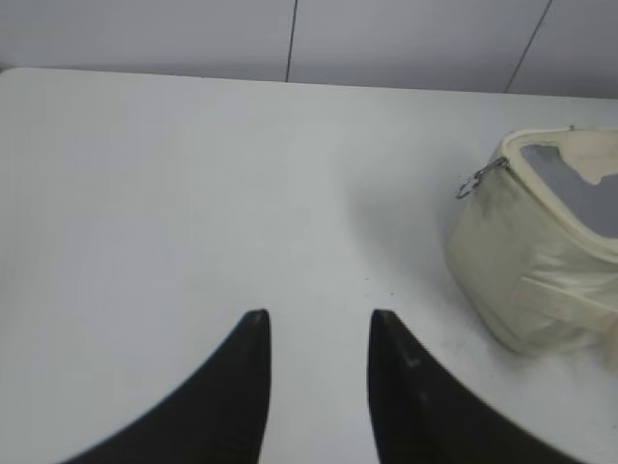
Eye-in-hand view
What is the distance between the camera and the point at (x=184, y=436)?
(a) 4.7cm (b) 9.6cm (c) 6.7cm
c

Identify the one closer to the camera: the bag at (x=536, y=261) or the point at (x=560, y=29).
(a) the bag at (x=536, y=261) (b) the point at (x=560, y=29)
a

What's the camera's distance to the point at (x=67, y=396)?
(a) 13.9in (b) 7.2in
a

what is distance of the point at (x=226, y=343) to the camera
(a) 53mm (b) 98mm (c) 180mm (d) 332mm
b

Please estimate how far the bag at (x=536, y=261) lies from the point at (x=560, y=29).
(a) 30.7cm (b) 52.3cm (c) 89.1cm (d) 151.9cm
b

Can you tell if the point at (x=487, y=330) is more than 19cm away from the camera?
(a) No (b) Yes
b

